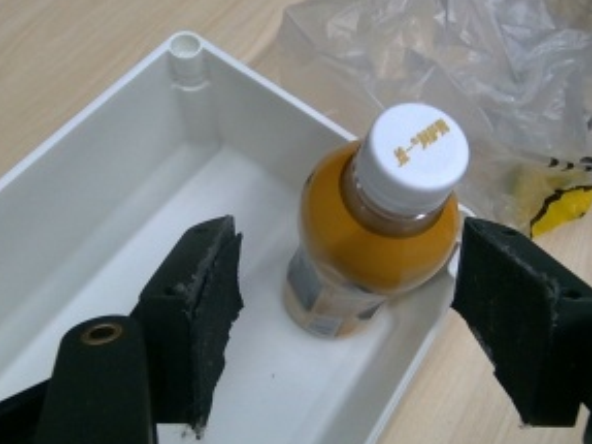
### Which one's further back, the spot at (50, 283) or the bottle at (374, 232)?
The spot at (50, 283)

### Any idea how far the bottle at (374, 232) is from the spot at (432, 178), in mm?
30 mm

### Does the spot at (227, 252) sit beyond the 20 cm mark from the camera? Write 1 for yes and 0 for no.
0

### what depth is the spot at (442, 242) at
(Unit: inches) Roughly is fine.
6 in

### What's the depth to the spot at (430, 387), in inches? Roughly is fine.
10 in

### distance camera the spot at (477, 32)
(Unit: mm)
270 mm

